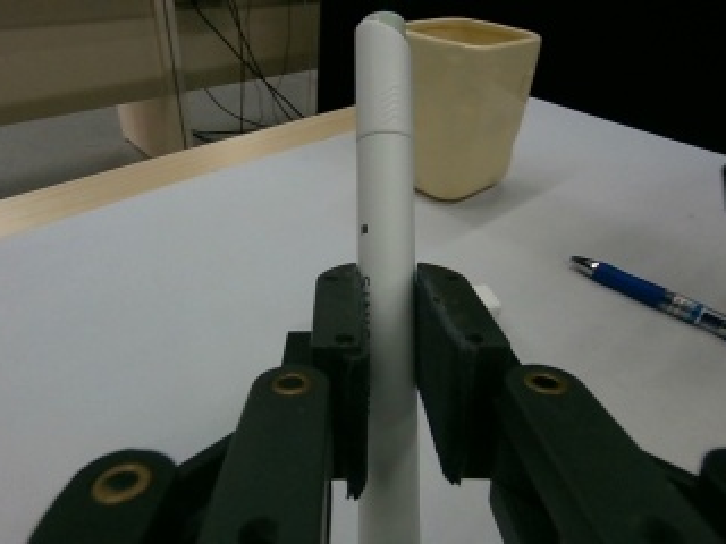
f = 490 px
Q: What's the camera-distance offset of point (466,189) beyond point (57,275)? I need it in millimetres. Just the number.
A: 84
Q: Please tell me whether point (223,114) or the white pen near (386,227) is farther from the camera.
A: point (223,114)
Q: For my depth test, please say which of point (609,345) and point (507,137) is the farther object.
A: point (507,137)
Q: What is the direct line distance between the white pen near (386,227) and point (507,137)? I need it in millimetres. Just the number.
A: 295
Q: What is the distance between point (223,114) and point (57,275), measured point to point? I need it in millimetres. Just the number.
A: 2322
